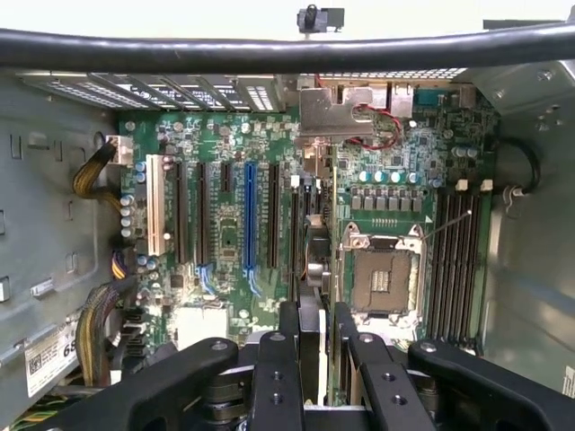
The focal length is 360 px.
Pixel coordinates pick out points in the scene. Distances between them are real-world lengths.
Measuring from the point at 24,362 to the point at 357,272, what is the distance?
0.25 m

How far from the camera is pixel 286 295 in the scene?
0.32 m

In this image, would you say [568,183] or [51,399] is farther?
[51,399]

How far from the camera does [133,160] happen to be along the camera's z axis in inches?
12.07

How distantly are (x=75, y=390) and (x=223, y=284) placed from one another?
13.2 centimetres

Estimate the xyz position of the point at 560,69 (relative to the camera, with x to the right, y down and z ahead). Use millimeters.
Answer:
(129, -71, 166)

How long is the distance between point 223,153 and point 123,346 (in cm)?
19.1

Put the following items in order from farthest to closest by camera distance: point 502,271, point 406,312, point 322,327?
point 406,312, point 502,271, point 322,327

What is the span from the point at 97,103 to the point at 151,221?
10.0 centimetres

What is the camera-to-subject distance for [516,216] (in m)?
0.27

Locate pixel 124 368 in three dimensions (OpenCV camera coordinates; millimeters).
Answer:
(-143, 131, 309)

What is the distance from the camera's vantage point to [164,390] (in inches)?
3.24

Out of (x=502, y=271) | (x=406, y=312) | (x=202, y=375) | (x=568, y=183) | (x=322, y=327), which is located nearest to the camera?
(x=202, y=375)

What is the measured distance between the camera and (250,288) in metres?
0.32

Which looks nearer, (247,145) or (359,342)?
(359,342)

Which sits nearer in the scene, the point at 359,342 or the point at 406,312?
the point at 359,342

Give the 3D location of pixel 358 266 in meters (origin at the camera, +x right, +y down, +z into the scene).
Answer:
(0.063, 0.041, 0.309)

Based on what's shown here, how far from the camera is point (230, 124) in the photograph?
0.988ft

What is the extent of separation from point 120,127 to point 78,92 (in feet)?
0.26

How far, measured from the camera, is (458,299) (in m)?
0.31

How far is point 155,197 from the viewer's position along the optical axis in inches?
11.74

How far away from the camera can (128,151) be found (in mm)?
291
